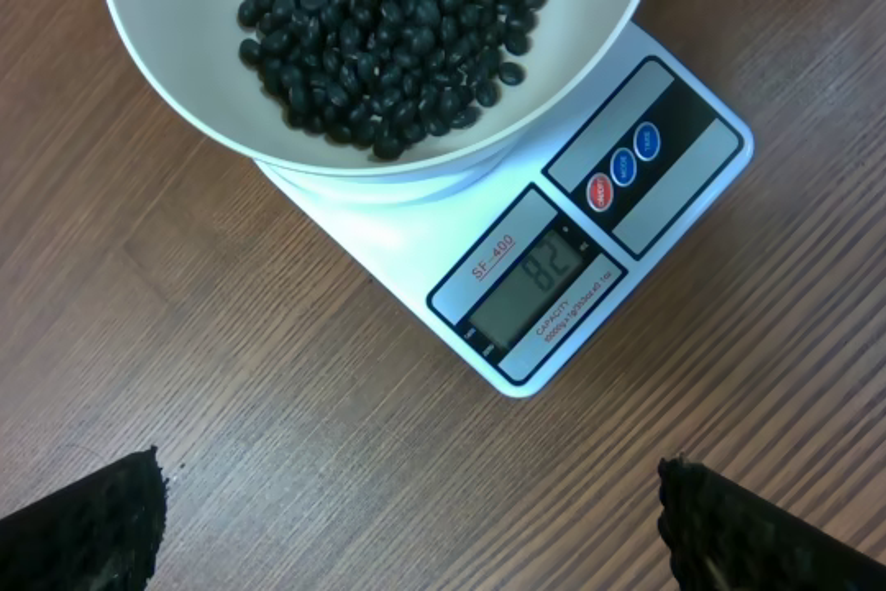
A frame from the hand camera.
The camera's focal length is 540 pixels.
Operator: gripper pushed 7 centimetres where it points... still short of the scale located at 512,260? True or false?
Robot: true
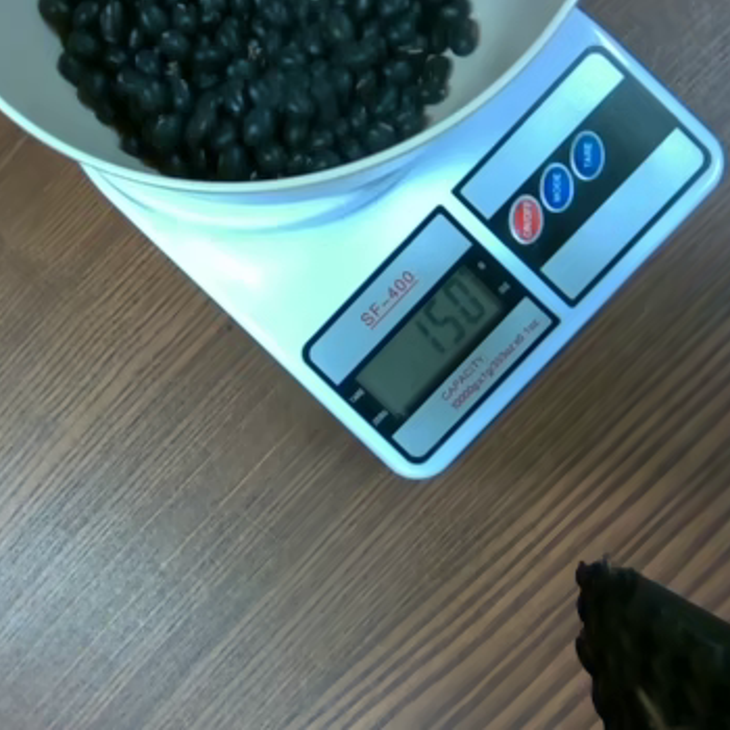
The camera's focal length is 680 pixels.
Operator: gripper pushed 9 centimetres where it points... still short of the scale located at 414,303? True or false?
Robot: true
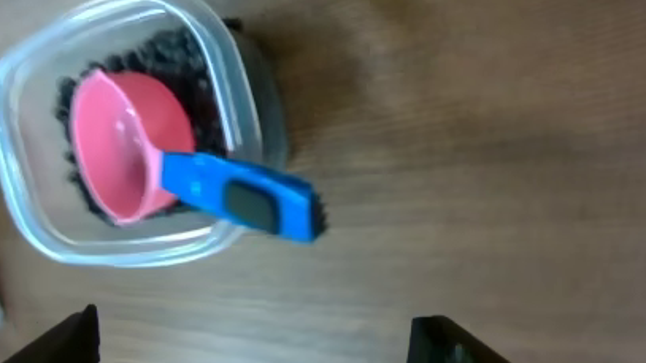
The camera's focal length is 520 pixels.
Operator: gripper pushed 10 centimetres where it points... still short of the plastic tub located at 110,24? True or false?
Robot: true
